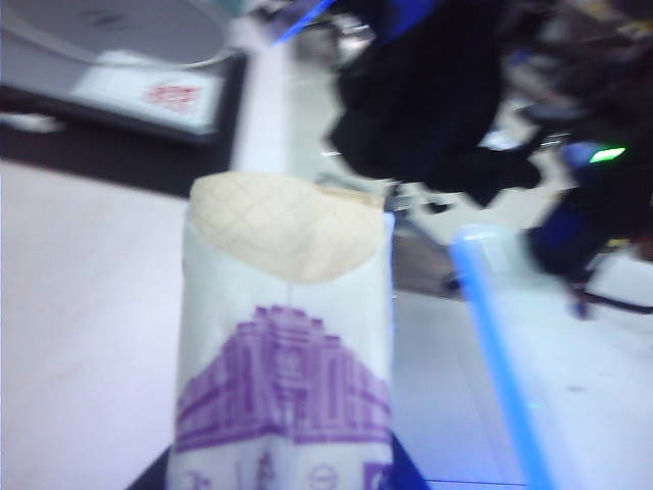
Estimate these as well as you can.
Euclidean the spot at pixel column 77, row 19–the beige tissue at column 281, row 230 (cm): 42
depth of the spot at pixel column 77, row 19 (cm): 41
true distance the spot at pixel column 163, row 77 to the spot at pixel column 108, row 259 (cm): 20
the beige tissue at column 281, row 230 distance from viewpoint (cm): 10
